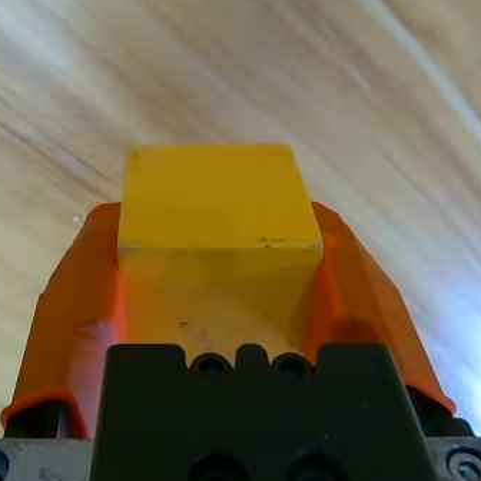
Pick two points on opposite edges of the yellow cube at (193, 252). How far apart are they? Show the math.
Real size ≈ 4.2 cm
Opposite edges: (119, 252), (321, 252)
Apparent size = 321 - 119 = 202 px
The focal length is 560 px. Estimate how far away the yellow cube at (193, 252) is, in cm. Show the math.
Distance = focal length · real size / apparent size = 560 · 4.2 / 202 = 11.6 cm
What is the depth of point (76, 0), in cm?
17.9
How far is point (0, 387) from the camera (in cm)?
26.8
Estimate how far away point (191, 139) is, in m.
0.21
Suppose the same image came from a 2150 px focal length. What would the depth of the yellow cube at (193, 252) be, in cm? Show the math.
Distance = focal length · real size / apparent size = 2150 · 4.2 / 202 = 44.7 cm
